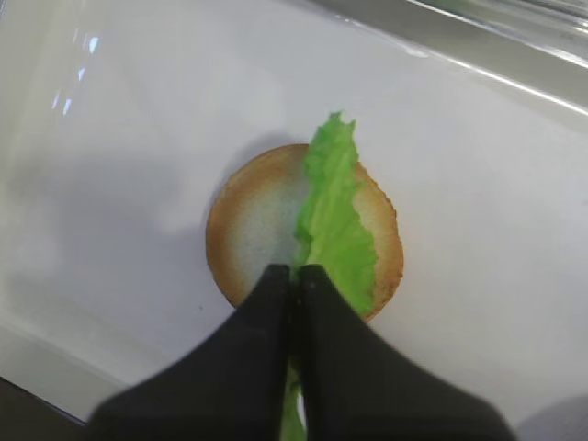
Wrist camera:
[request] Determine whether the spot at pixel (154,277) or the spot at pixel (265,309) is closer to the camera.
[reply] The spot at pixel (265,309).
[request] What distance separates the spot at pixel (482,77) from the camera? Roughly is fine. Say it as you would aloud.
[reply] Twenty-one centimetres.
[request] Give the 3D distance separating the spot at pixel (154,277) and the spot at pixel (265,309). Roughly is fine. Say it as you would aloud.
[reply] Seventeen centimetres.
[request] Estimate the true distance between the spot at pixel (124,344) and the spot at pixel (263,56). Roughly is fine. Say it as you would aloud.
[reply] Eighteen centimetres.
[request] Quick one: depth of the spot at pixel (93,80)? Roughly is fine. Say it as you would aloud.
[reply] Twenty-five centimetres.
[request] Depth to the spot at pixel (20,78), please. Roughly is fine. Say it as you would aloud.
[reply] Twenty-four centimetres.
